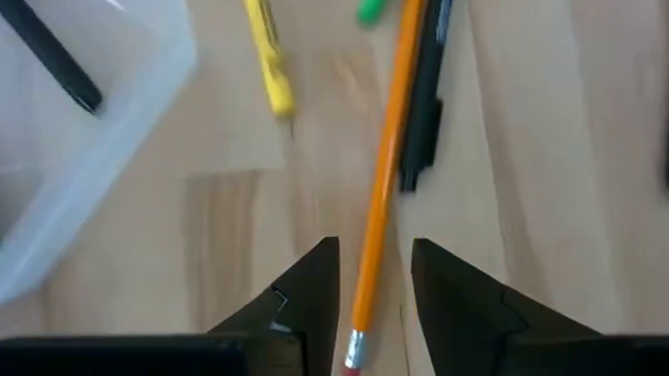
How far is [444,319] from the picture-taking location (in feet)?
0.264

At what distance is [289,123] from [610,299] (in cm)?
15.6

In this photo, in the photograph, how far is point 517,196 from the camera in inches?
6.41

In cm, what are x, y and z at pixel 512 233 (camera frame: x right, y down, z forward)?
(7.5, 1.9, 16.2)

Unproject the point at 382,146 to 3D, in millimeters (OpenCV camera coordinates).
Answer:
(20, -17, 158)

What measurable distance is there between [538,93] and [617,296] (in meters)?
0.094

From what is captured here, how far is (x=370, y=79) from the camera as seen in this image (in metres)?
0.163

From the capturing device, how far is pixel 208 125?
158mm

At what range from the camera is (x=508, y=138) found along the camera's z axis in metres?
0.164

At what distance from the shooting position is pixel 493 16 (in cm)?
16.8

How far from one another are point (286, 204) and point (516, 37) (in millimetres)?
124

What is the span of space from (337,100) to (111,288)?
0.117 metres

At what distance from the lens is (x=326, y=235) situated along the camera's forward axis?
15.7 centimetres

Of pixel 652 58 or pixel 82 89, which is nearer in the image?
pixel 82 89

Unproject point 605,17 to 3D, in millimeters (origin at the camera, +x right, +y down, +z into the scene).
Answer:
(123, -78, 171)

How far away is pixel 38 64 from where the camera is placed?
6.14 inches

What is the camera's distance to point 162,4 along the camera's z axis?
0.528 ft

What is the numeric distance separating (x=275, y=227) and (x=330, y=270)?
76 millimetres

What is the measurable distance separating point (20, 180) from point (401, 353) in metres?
0.166
